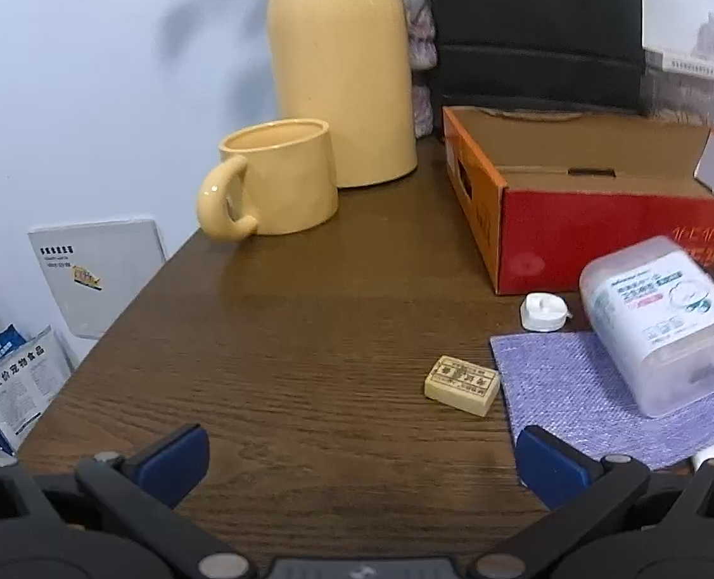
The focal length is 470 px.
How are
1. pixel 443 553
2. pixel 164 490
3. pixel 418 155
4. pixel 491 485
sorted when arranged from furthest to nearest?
pixel 418 155
pixel 491 485
pixel 443 553
pixel 164 490

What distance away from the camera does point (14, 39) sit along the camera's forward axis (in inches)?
27.48

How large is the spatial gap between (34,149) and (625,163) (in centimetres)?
110.7

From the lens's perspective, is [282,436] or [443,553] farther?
[282,436]

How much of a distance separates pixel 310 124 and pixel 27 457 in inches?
13.67

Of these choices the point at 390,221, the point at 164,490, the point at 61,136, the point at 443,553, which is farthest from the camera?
the point at 61,136

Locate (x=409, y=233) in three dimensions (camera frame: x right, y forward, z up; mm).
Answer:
(41, 369, 45)

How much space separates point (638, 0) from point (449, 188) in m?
0.353

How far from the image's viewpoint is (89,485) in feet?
0.248

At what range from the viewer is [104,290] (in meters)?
1.010

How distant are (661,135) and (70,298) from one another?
126.6 cm

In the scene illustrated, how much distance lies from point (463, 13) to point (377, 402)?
0.486 m

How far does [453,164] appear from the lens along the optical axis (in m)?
0.407

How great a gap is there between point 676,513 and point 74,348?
4.674 ft

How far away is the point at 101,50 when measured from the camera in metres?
0.700

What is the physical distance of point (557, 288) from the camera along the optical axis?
0.278 m

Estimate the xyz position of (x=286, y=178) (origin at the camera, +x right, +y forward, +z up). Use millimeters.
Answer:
(-56, 362, 88)

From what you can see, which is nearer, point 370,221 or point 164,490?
point 164,490

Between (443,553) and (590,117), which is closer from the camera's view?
(443,553)

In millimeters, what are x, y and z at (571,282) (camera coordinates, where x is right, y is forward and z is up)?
(135, 274, 6)

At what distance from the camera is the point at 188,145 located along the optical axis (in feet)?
2.552

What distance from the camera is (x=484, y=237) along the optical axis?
30.1 cm

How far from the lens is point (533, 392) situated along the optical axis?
0.682 ft
